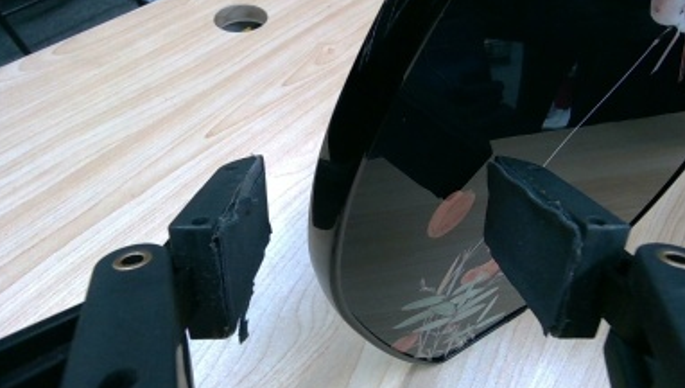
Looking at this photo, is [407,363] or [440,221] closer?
[440,221]

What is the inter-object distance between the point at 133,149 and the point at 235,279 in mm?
223

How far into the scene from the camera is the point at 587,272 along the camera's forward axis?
0.07m

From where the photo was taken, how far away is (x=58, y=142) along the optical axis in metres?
0.26

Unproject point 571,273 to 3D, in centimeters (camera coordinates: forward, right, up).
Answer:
(7.1, 4.3, -1.5)

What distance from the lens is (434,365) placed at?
7.34 inches

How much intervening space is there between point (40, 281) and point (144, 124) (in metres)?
0.12

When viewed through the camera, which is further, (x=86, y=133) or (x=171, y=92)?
(x=171, y=92)

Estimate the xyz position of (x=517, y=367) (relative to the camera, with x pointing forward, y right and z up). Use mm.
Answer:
(187, 86, -85)

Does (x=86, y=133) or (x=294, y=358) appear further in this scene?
(x=86, y=133)

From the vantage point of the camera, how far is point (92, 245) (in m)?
0.22

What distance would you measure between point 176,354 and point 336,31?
0.35 metres

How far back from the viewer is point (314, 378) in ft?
0.60

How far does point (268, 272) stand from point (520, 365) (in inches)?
5.40

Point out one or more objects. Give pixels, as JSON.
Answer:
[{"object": "tray", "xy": [511, 97]}]

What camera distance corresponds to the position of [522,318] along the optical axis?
202 millimetres

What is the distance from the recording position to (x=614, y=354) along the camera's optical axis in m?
0.07

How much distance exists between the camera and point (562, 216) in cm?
7.4
